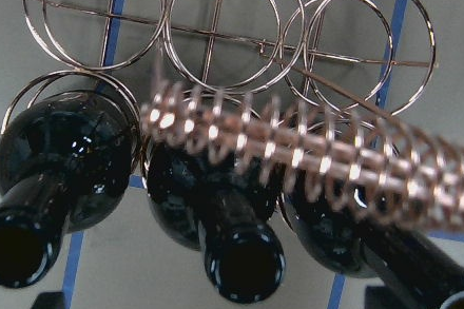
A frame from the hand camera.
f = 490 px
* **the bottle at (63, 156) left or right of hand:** left
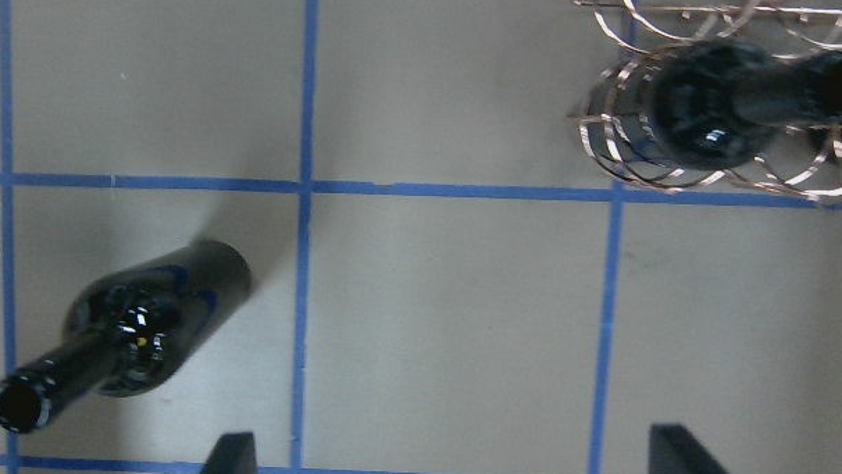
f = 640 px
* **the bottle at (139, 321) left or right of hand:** left
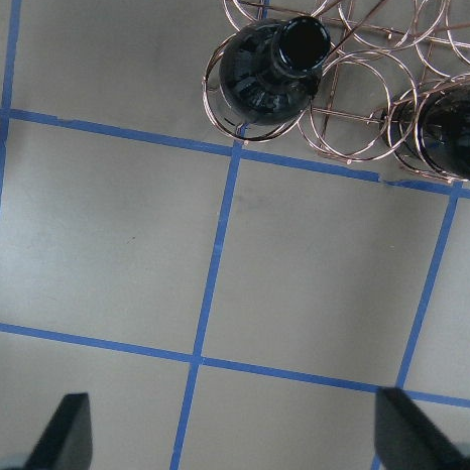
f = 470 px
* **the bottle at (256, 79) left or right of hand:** right
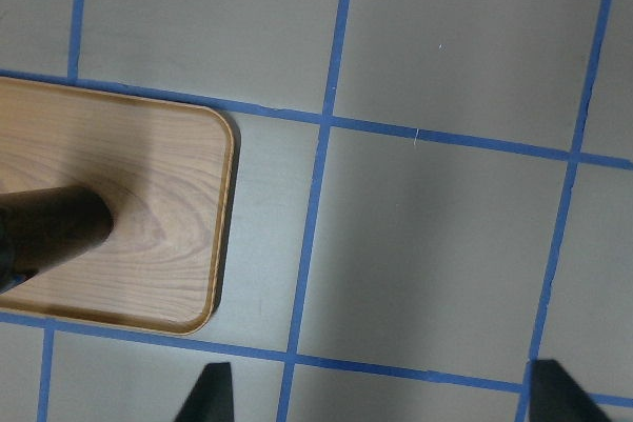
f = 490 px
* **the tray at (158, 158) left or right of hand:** left
